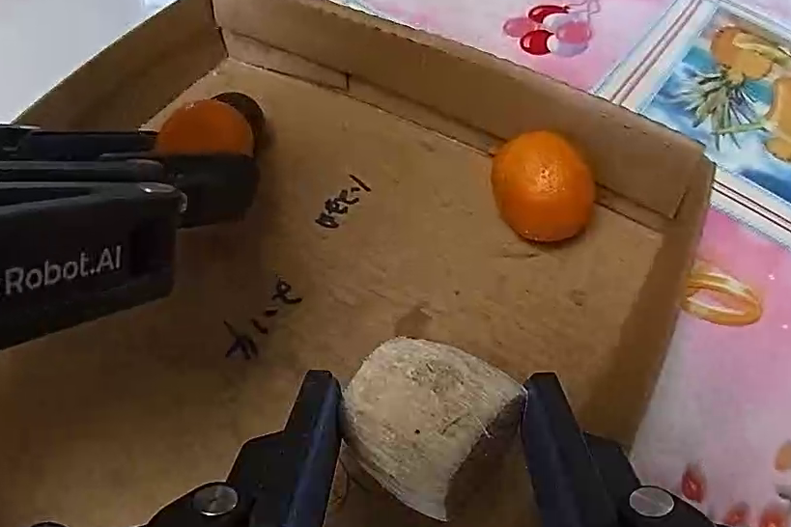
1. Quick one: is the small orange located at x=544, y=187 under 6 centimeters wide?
Yes
